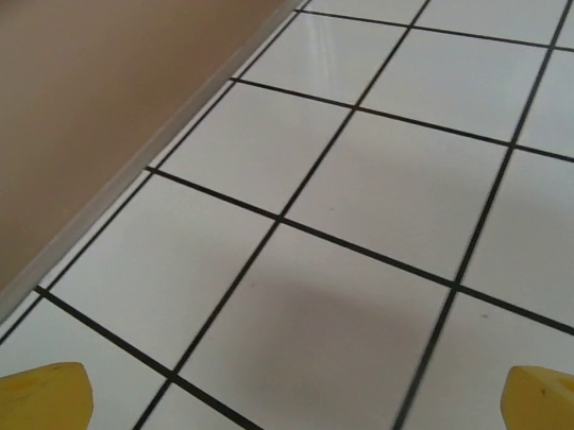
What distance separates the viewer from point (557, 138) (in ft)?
0.793

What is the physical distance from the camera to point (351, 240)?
225 mm

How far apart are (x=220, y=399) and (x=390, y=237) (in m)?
0.117

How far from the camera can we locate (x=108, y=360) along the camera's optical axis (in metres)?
0.207

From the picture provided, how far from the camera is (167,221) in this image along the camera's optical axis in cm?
25.7

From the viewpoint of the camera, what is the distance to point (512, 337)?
0.180m

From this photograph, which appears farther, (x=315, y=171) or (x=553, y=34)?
(x=553, y=34)

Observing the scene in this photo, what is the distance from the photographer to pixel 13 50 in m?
0.257

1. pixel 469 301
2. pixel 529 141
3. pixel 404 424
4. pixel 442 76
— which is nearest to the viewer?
pixel 404 424

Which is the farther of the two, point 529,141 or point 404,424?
point 529,141

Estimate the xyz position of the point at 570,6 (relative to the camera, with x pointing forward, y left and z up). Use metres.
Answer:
(0.313, -0.210, 0.154)

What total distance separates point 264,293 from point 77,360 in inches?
3.99

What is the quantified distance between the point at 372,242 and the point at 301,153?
8.2cm

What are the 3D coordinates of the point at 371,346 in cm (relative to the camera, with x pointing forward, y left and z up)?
(18.9, -3.9, -6.0)

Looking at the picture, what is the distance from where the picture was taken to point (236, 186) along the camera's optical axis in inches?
10.39

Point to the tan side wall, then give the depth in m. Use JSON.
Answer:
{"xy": [80, 135], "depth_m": 0.300}

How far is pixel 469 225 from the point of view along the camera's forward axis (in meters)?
0.217

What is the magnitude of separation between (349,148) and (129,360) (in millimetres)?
175
